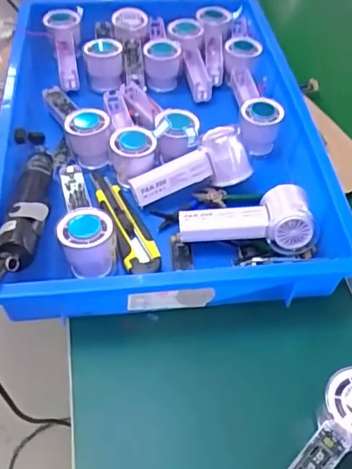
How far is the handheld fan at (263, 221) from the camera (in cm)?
55.0
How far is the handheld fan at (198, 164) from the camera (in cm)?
59.7
